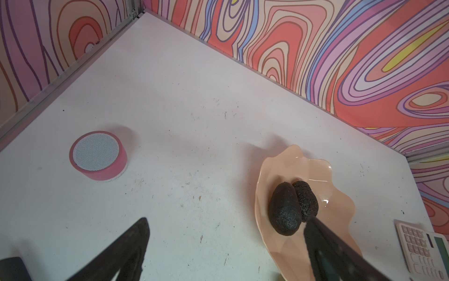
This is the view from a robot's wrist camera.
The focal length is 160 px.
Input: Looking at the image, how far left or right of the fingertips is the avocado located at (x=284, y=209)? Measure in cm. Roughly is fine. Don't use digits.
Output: right eleven centimetres
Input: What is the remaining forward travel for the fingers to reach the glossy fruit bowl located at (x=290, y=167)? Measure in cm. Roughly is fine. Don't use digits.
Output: twenty-five centimetres
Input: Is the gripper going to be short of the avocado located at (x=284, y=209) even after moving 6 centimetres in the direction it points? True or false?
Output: true
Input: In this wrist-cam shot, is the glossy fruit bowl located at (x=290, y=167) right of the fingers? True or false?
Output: true
